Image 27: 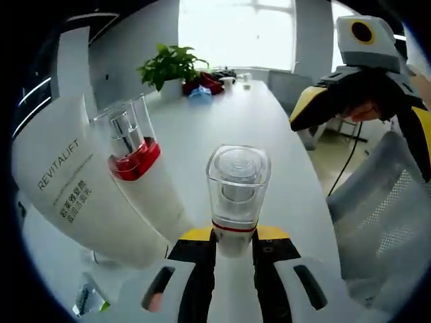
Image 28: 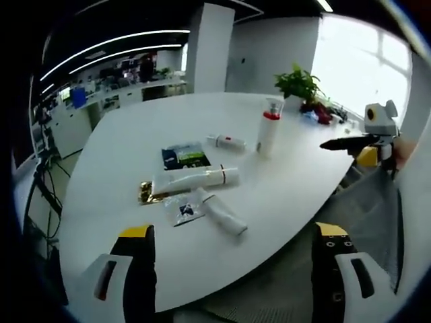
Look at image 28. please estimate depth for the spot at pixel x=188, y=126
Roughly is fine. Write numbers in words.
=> Fifty-three centimetres.
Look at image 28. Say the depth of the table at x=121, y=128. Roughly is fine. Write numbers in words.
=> Forty-nine centimetres.
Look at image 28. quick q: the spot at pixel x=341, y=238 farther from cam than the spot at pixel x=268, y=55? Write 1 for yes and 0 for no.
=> 0
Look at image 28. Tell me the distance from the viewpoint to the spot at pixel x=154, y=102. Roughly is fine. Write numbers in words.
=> Eighty-three centimetres.
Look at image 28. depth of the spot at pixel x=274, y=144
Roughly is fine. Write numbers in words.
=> Forty-eight centimetres.
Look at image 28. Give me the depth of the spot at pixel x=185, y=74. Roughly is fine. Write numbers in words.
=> Two hundred forty-six centimetres.
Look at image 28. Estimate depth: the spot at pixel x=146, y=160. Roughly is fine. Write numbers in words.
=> Thirty-four centimetres.
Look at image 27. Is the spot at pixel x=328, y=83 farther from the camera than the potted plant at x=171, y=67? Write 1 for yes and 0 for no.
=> 0
